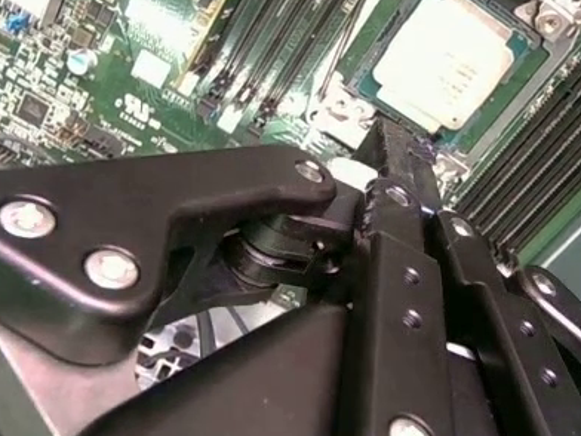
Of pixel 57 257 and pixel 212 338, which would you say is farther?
pixel 212 338

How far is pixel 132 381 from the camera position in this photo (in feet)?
0.24

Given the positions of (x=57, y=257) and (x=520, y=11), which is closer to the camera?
(x=57, y=257)

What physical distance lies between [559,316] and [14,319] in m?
0.09

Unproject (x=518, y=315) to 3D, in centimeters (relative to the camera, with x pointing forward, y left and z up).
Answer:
(9.6, -3.8, -1.6)

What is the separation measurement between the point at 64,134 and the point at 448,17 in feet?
0.55

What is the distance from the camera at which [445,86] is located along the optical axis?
0.715ft

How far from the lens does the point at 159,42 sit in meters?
0.24

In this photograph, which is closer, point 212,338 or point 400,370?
point 400,370

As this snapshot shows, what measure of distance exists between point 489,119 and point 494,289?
0.478ft

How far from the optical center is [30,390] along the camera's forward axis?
6.6 centimetres

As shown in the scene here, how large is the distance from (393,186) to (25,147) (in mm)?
200

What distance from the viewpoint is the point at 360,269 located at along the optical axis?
9.6 centimetres

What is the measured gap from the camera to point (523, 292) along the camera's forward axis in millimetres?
116

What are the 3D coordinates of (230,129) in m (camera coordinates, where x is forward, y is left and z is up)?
(0.231, 0.023, 0.034)

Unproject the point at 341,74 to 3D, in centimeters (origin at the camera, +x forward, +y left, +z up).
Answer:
(22.9, -2.0, 5.7)

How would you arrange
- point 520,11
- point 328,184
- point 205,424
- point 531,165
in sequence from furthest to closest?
point 531,165, point 520,11, point 328,184, point 205,424

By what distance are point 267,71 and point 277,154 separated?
0.416 feet

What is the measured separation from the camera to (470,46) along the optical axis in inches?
8.23

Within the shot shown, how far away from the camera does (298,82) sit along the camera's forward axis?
0.766 feet

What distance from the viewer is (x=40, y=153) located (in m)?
0.27

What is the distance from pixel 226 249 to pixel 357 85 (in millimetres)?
134

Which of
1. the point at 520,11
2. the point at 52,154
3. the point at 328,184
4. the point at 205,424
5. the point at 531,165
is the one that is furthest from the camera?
the point at 52,154
